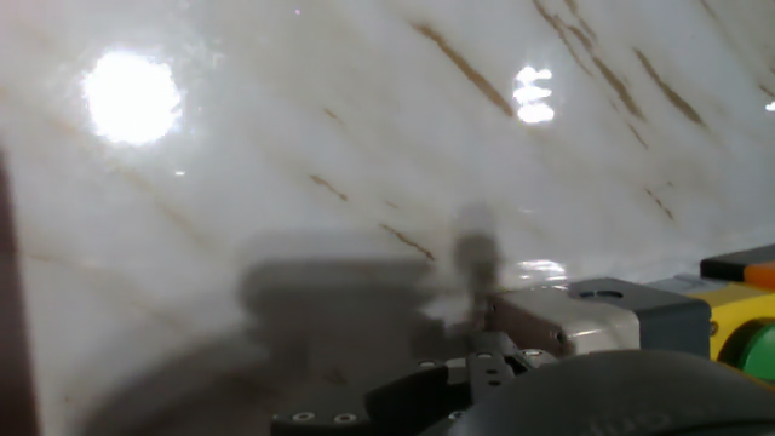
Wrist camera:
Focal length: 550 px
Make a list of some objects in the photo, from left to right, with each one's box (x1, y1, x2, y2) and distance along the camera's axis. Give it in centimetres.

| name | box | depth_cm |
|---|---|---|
| yellow box with green button | [691, 283, 775, 380] | 27.9 |
| black and orange object | [700, 245, 775, 291] | 32.5 |

